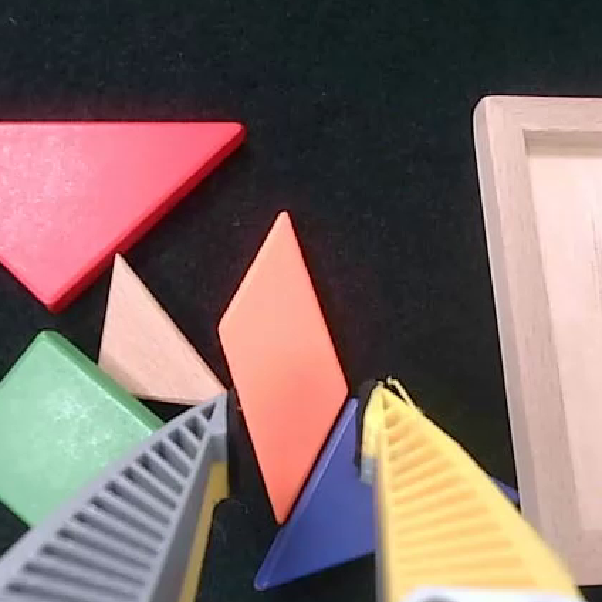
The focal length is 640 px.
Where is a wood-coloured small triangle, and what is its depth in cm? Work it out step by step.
Position in the image: (148, 347)
Edge pixels: (108, 372), (172, 321)
Size in the image = √((172 − 108)² + (372 − 321)²) = 82 px
Actual size ≈ 1.9 cm
Distance from the camera = focal length × actual size / size in the image = 640 × 1.9 / 82 = 14.8 cm
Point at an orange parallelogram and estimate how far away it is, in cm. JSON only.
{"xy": [284, 359], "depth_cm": 15.2}
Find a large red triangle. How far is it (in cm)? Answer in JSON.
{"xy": [61, 189], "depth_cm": 15.9}
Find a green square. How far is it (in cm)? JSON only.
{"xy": [46, 425], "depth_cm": 14.0}
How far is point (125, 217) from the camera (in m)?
0.158
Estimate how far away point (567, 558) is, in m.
0.147
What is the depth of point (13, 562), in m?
0.083
